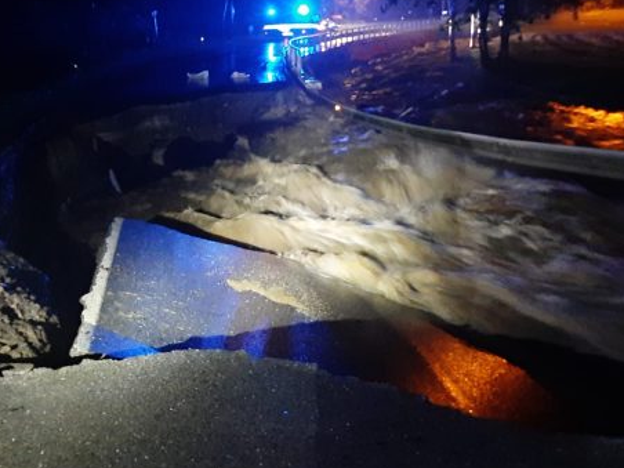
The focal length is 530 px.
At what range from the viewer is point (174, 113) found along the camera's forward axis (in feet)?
56.3

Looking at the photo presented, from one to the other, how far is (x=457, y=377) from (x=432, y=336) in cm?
73

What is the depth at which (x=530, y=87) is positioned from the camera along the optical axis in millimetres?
17008

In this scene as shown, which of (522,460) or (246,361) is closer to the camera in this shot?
(522,460)

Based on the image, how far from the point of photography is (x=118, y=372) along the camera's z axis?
14.0 ft

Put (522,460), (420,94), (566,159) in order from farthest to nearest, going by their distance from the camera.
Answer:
(420,94), (566,159), (522,460)

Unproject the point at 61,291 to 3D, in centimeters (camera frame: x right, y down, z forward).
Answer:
(-360, 83, 754)

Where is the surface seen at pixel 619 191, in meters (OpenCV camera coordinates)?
(4.80, -0.67, 8.40)

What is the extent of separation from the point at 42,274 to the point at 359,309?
15.6 ft

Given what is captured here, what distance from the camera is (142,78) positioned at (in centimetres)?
2676

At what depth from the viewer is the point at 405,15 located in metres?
70.0

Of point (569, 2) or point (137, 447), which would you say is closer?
point (137, 447)

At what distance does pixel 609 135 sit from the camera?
11.4 metres

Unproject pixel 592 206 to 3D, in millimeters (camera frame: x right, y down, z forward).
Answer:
(4274, -421, 8163)

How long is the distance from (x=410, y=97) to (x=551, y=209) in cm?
1045

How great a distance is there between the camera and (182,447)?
358 cm

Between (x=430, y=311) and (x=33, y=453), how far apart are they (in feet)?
14.3

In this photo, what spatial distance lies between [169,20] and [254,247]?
166ft

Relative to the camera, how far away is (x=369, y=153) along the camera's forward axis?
11.8m

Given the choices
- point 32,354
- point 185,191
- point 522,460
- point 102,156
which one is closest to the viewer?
point 522,460

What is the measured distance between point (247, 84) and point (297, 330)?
17.8 metres

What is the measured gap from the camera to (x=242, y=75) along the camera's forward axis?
78.1 ft

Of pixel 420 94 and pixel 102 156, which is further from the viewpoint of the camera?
pixel 420 94
